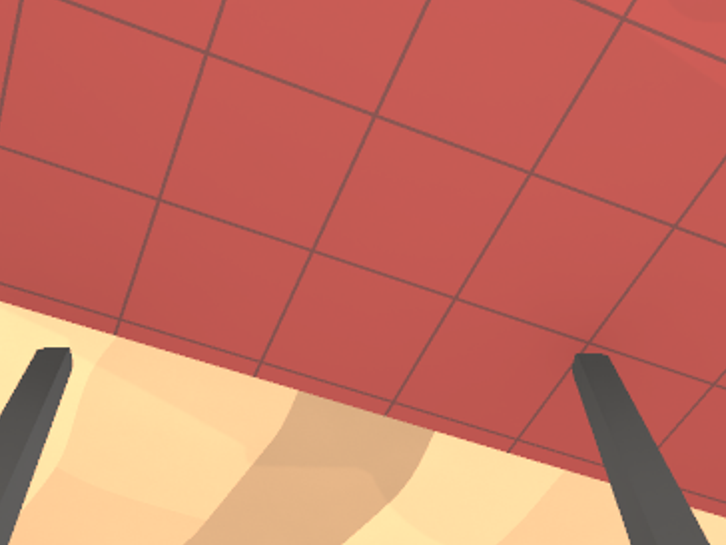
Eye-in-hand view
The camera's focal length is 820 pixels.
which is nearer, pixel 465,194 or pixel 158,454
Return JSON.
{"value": "pixel 465,194"}
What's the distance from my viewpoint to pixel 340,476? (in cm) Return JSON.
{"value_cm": 19.9}
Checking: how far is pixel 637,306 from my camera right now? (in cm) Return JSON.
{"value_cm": 16.8}
